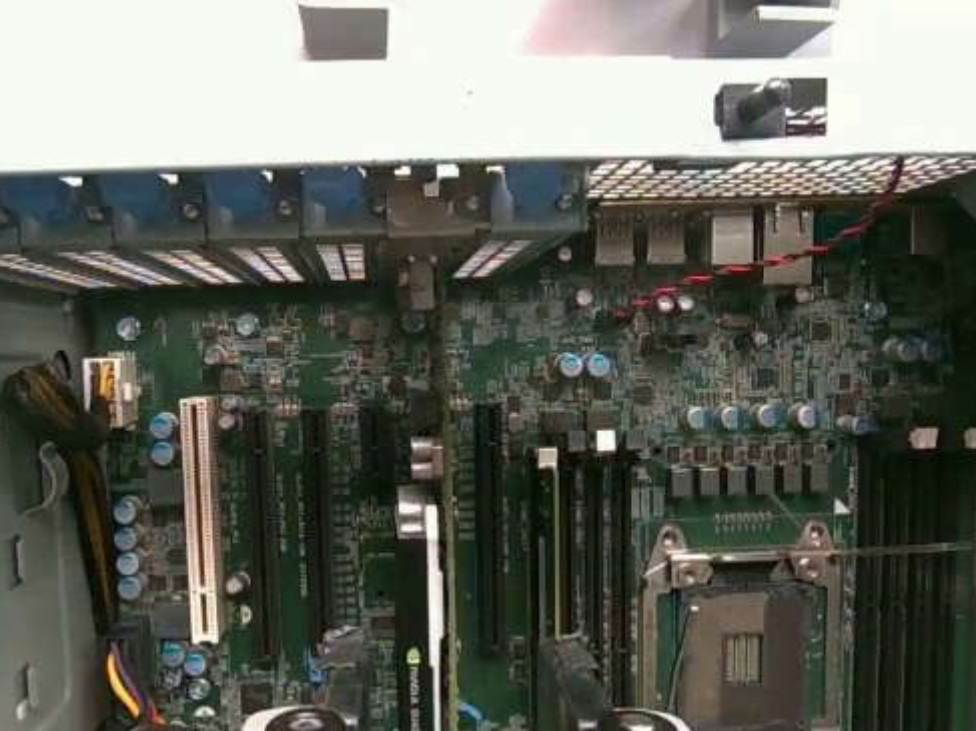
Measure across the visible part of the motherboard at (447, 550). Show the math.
Physical span ≈ 27.6 cm
Edge pixels: (119, 581), (869, 512)
Span in the image = sqrt((869 - 119)^2 + (581 - 512)^2) = 753 px
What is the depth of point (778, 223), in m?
0.26
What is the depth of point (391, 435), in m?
0.28
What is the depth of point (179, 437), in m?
0.28
